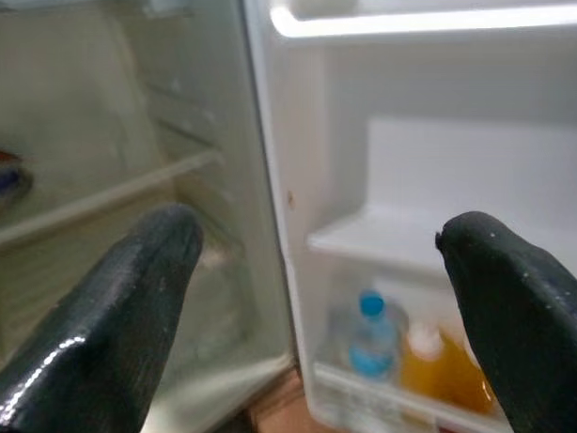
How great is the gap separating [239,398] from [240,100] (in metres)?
0.512

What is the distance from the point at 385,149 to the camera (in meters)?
0.369

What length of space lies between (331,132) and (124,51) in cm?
46.1

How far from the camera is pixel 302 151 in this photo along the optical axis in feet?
1.140

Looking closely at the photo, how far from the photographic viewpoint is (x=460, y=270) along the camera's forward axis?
0.090m

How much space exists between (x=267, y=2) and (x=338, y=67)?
3.72 inches

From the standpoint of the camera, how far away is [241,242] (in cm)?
62.6

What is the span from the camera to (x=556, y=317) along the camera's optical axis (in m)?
0.061

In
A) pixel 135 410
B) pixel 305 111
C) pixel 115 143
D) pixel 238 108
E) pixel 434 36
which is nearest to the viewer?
pixel 135 410

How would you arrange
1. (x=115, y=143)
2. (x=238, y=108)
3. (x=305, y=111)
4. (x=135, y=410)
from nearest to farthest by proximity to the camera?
(x=135, y=410), (x=305, y=111), (x=238, y=108), (x=115, y=143)

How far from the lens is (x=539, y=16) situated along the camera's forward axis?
20.1cm

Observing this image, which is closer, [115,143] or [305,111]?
[305,111]

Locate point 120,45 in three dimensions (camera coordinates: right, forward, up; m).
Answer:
(-0.285, 0.627, 0.290)

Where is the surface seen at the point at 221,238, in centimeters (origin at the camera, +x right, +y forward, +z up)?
(-11.4, 64.1, -3.7)

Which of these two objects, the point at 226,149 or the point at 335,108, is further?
the point at 226,149

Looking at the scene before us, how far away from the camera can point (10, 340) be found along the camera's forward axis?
0.496m

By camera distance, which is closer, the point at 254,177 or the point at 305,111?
the point at 305,111

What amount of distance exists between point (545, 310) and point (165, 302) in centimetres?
7.0

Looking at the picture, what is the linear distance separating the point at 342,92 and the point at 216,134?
0.225 meters

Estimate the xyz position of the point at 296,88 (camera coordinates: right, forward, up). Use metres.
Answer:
(0.007, 0.313, 0.107)

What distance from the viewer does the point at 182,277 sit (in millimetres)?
88

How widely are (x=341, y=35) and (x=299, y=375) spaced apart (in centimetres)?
63.2

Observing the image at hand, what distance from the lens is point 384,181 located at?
1.277ft
